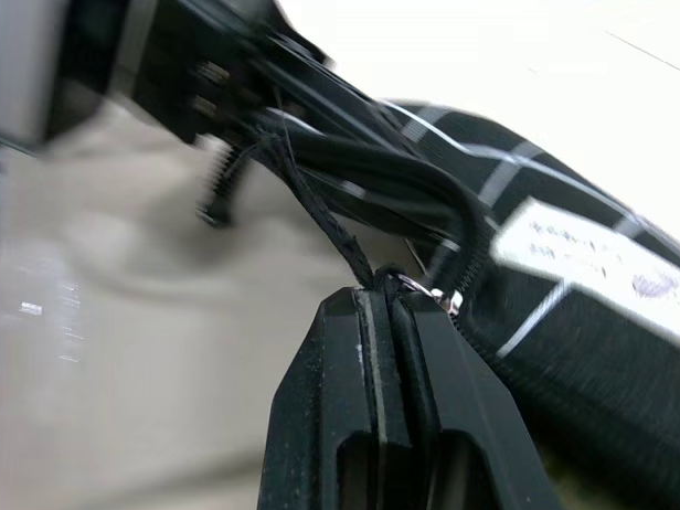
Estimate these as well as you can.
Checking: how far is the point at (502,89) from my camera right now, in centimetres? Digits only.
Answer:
25.5
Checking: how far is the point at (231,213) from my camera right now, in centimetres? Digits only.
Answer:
17.6
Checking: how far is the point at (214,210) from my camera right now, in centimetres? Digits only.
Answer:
17.1
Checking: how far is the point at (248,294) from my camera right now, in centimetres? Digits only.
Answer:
15.5
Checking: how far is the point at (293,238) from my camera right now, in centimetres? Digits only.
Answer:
16.9
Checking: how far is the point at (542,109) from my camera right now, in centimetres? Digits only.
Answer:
24.2
